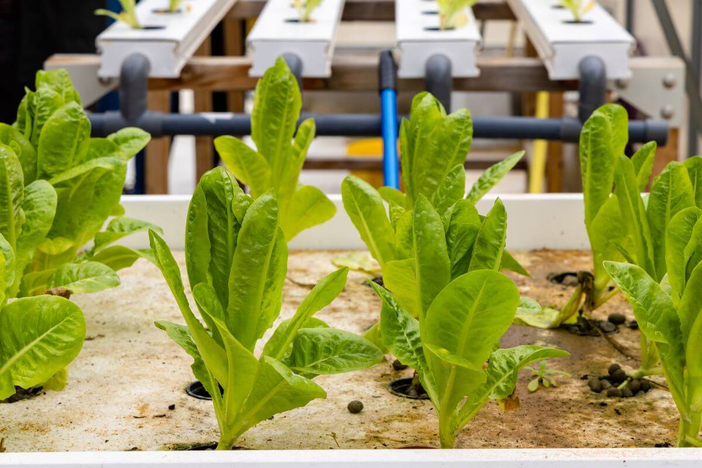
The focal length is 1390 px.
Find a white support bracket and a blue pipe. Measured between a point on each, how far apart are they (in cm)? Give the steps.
White support bracket: at (656, 88), depth ≈ 267.4 cm
Blue pipe: at (389, 119), depth ≈ 232.6 cm
Gap in the image plane ≈ 53.1 cm
Depth gap = 267.4 − 232.6 = 34.8 cm
Distance = √(gap in the image plane² + depth gap²) = √(53.1² + 34.8²) = 63.5 cm
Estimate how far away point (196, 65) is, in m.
2.702
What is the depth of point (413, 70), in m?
2.608
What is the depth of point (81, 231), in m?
1.812
